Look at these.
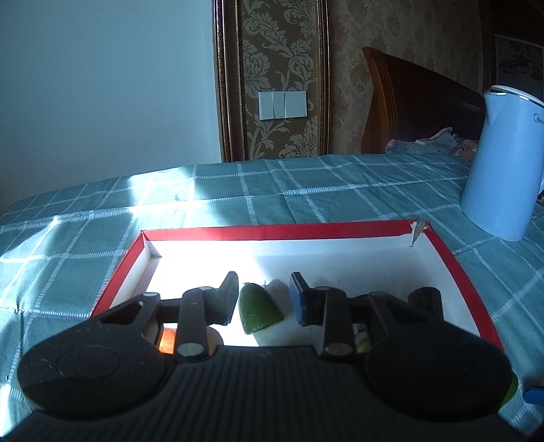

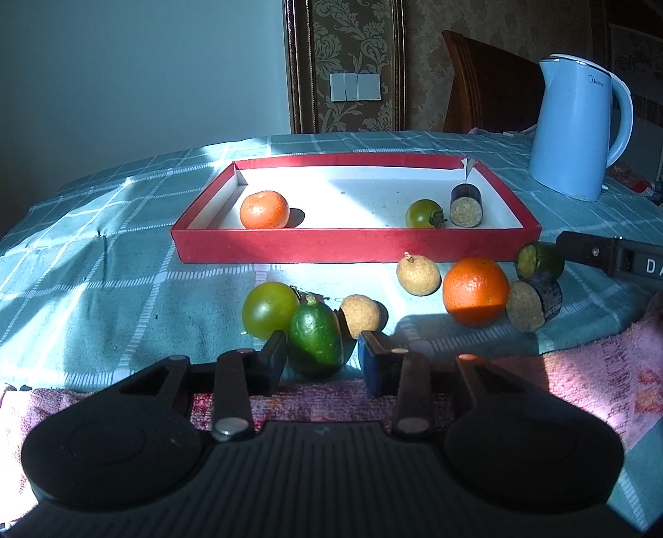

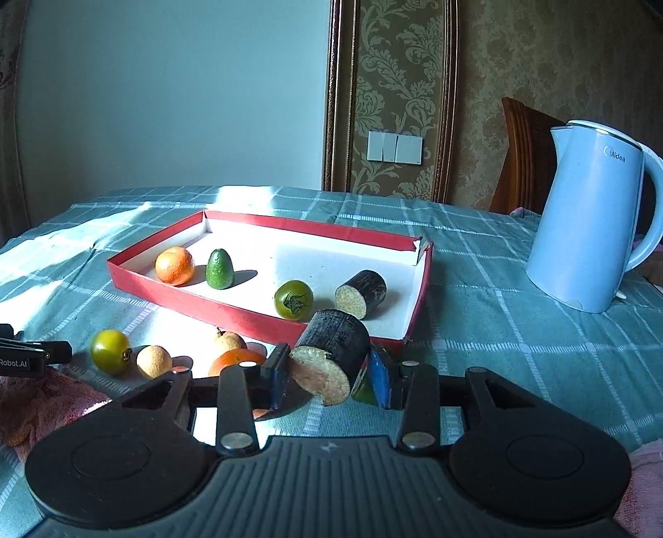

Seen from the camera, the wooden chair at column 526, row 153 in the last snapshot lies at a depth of 85 cm.
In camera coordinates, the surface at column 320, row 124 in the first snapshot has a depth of 85 cm.
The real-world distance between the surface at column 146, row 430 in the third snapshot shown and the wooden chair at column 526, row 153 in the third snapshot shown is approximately 117 cm.
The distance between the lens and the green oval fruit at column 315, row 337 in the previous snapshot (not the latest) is 15 cm.
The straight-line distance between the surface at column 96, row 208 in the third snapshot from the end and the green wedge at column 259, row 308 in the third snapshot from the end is 37 cm.
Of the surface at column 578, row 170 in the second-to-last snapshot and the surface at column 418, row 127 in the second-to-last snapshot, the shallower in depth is the surface at column 578, row 170 in the second-to-last snapshot.
